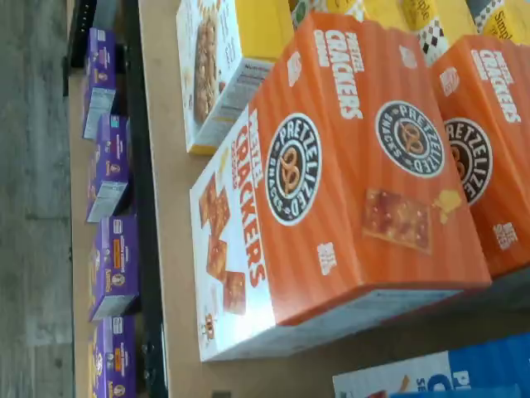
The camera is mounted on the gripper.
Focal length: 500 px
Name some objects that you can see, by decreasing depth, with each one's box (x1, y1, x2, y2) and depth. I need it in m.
- purple box: [83, 28, 116, 139]; 0.943 m
- purple box: [86, 114, 129, 222]; 0.889 m
- purple box: [89, 216, 139, 321]; 0.827 m
- purple box: [89, 317, 137, 398]; 0.764 m
- yellow and white box: [176, 0, 293, 154]; 0.351 m
- yellow and white box: [398, 0, 476, 66]; 0.339 m
- orange cracker box: [431, 36, 530, 278]; 0.293 m
- blue and white box: [333, 333, 530, 398]; 0.262 m
- orange cracker box: [190, 13, 490, 361]; 0.215 m

